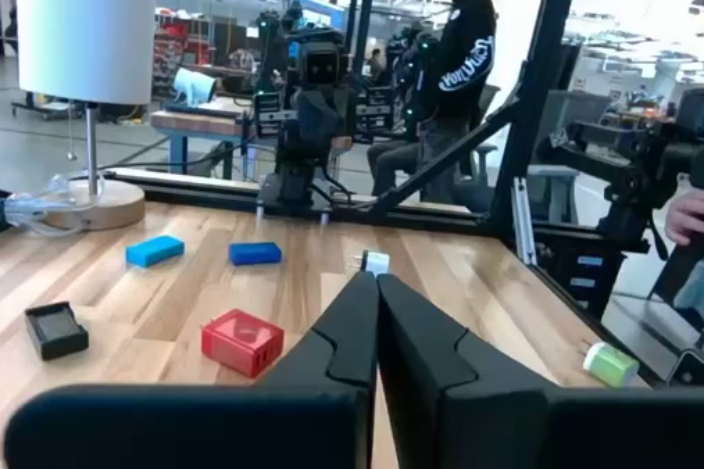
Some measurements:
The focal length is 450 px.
Input: How much does the wrist need to advance for the fingertips to be even with the red block at (240, 339)? Use a full sentence.
Output: The approach-axis offset between the TCP and the red block at (240, 339) is 19.3 centimetres.
Input: How much more must the gripper move forward for its fingers to be level with the small blue block at (160, 247)? Use a full sentence.
Output: Projected onto the approach axis, the distance from the fingertips to the small blue block at (160, 247) comes to 34.3 centimetres.
Input: For alignment with the small blue block at (160, 247), what lateral step should the arm take? Use a full sentence.
Output: Seen from the wrist camera, the small blue block at (160, 247) is offset from the fingertips by 19.7 centimetres to the left.
